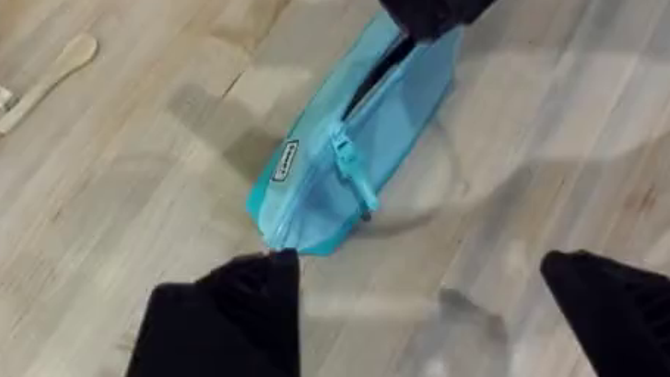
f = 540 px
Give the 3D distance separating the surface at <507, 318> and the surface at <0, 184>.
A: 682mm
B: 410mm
B
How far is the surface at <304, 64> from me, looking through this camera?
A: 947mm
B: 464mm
B
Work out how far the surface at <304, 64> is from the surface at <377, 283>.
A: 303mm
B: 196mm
B
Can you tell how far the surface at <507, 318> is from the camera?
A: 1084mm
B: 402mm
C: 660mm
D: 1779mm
B
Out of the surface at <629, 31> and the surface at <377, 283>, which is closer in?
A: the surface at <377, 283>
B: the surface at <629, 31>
A
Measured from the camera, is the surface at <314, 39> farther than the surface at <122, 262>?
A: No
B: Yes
B
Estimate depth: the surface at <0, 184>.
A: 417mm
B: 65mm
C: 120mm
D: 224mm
A
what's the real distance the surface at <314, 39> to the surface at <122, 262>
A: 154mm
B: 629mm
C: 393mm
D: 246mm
D
